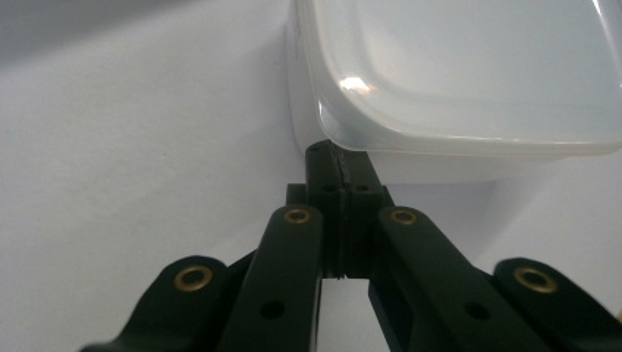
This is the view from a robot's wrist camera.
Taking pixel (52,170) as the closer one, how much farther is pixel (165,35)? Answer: 2.7cm
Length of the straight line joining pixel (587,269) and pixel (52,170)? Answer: 24.9cm
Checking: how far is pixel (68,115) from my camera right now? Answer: 12.7cm
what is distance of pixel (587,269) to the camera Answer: 16.3cm
